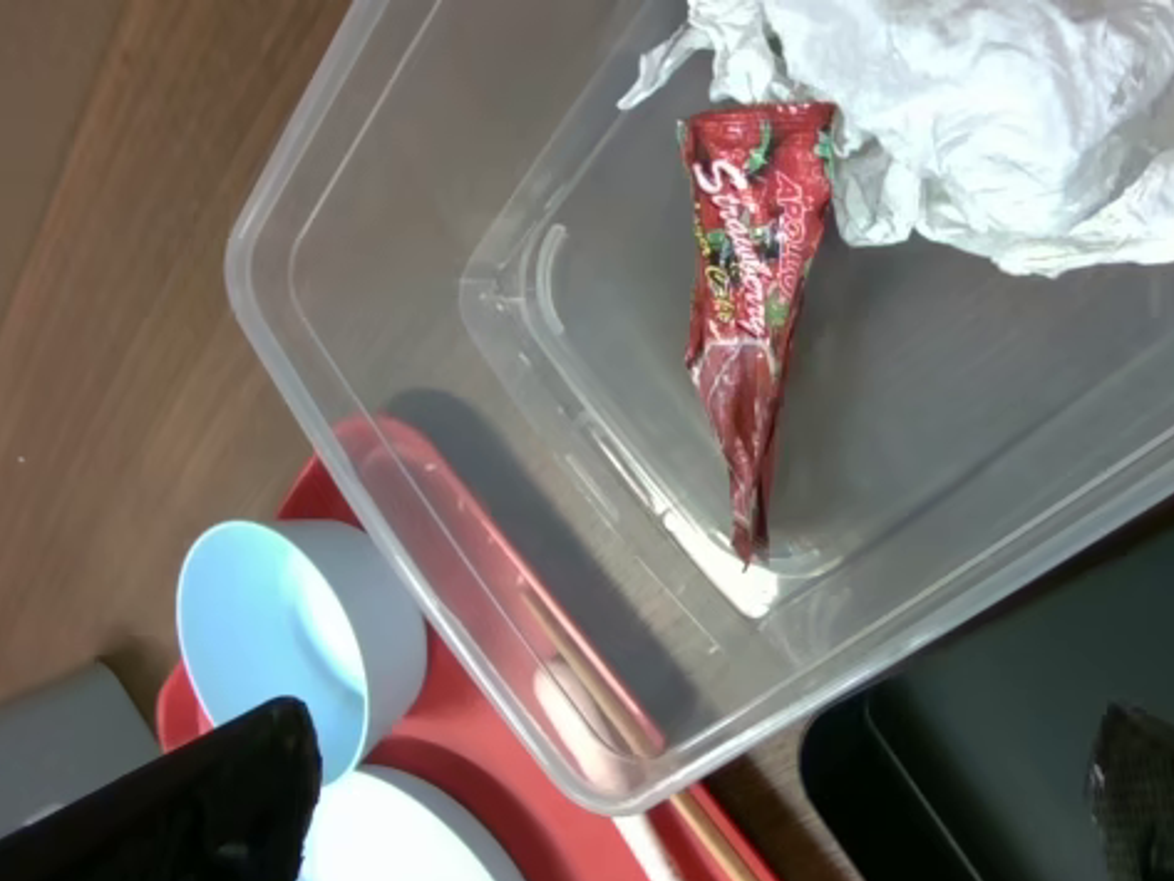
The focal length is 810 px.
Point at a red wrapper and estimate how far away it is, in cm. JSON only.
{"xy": [755, 147], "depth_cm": 22.3}
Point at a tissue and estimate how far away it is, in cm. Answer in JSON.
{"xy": [1070, 127], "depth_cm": 15.4}
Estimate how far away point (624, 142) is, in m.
0.27
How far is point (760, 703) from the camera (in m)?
0.18
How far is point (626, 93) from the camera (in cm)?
25.8
